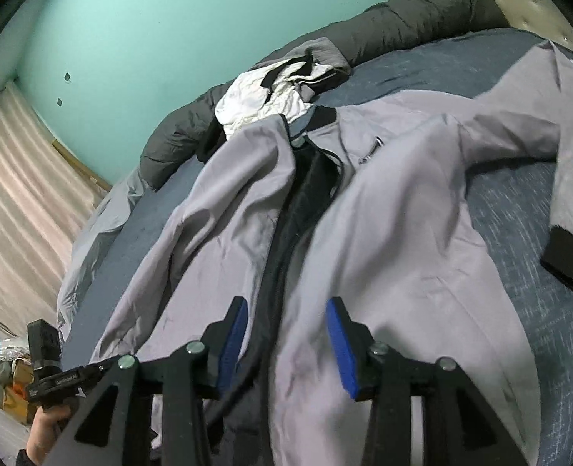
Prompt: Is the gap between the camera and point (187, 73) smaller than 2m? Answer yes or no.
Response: Yes.

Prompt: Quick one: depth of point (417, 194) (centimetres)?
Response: Point (417, 194) sits about 16.7cm away.

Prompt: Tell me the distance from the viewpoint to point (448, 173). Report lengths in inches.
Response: Approximately 6.3in.

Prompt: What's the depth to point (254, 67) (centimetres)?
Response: The depth is 67.4cm.

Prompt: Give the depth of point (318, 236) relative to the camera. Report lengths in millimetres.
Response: Roughly 201mm.

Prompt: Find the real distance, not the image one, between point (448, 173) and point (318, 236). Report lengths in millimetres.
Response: I'd say 127mm.

